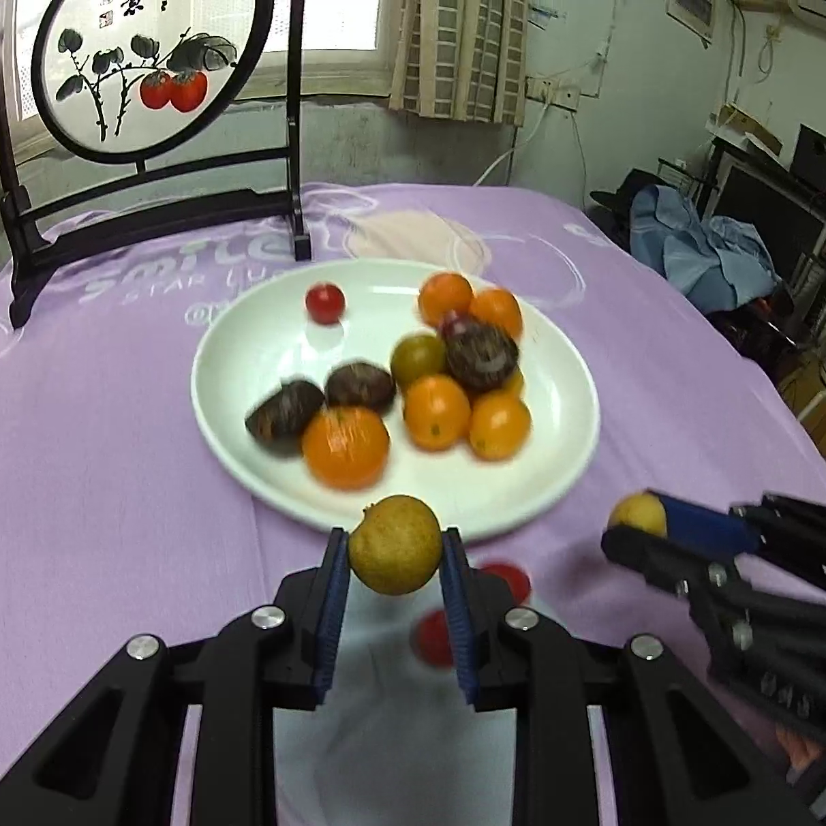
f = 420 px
Grasp planning: width of the yellow-brown fruit at x=394, y=546?
[A] 1.0 inches
[B] 0.5 inches
-> [A] 1.0 inches
